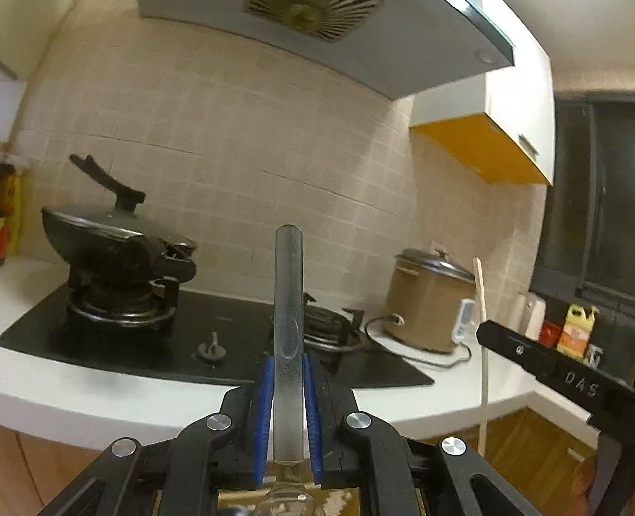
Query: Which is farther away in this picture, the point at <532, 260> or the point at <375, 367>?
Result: The point at <532, 260>.
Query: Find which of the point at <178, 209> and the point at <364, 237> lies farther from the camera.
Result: The point at <364, 237>.
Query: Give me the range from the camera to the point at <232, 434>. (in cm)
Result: 7.1 cm.
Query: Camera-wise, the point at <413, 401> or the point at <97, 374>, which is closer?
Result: The point at <97, 374>.
